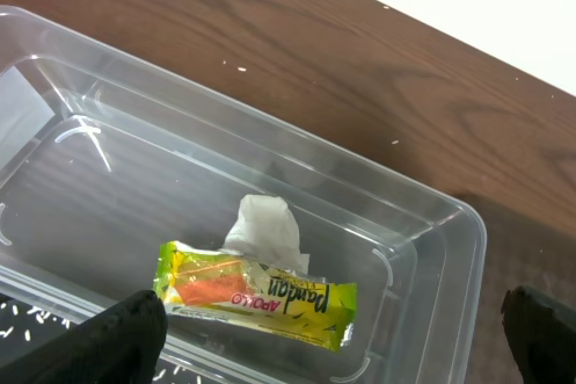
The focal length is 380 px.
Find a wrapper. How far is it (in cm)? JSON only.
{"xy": [214, 285], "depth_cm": 24.8}
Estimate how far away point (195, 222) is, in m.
0.29
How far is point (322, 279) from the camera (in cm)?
26.4
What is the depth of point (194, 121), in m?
0.26
